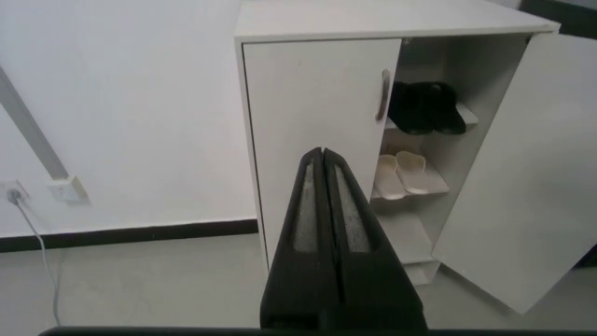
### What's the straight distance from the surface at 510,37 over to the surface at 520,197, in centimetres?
30.1

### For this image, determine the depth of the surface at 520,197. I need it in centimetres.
60.1

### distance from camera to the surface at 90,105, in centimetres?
72.2

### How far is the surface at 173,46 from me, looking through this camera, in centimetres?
66.1

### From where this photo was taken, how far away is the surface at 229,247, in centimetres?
101.2

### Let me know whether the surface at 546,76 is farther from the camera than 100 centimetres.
Nope

